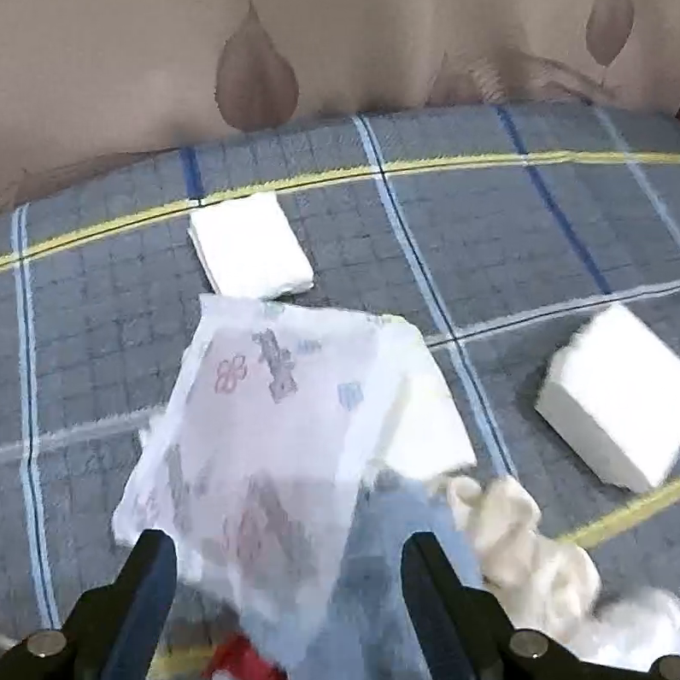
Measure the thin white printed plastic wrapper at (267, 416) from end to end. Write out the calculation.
Real span ≈ 9.6 cm
Opposite edges: (209, 593), (303, 309)
Apparent span = √((303 - 209)² + (593 - 309)²) = 299 px
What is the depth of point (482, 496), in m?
0.183
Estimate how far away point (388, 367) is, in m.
0.153
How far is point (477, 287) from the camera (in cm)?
25.3
